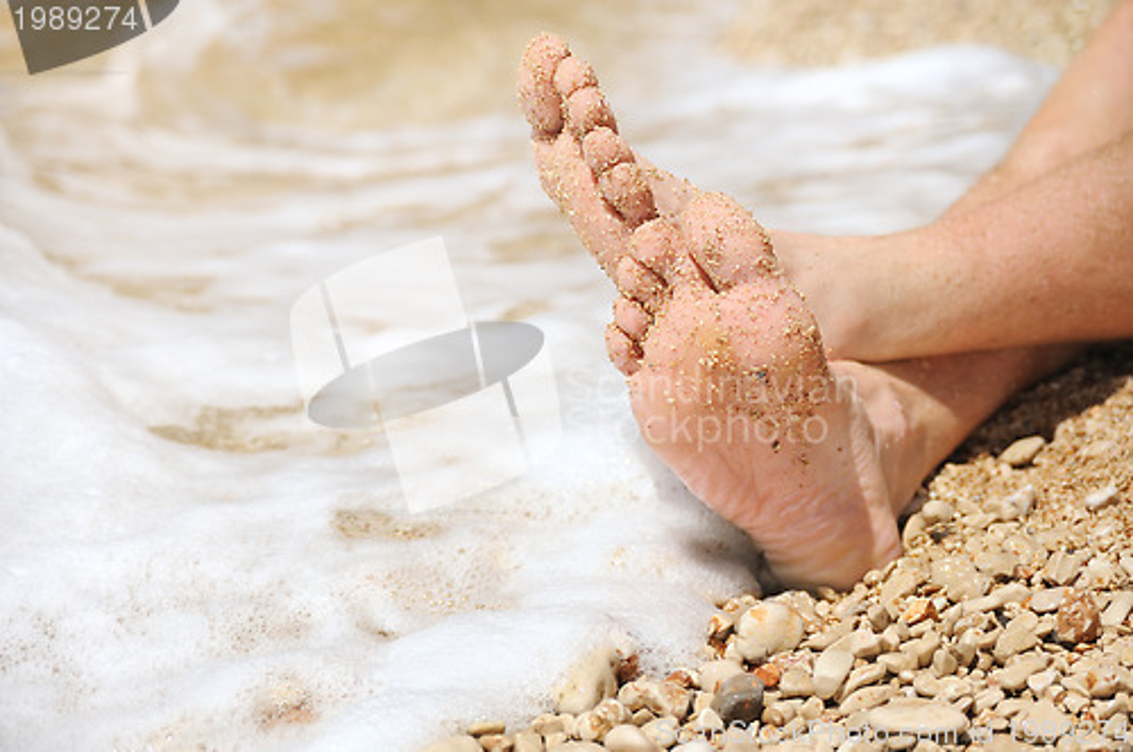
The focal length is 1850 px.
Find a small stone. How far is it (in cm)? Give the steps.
Pixel: (918, 719)
Edges: (869, 714), (966, 723)
Size in pixels = sqrt((966 - 869)^2 + (723 - 714)^2) = 97 px
Physical size ≈ 4.6 cm
Distance from the camera = focal length * physical size / size in pixels = 1850 * 4.6 / 97 = 87.7 cm
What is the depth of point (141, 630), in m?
0.995
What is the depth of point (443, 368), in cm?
129.5
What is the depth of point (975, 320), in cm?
107.6
